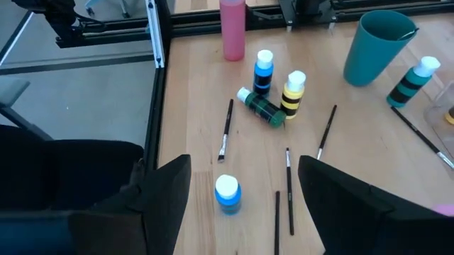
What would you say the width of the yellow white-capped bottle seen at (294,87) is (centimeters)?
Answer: Approx. 3.0 centimeters
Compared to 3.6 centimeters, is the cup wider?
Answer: Yes
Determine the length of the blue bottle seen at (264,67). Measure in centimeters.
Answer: Approx. 8.7 centimeters
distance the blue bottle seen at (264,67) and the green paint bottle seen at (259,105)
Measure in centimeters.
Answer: Approx. 6.7 centimeters
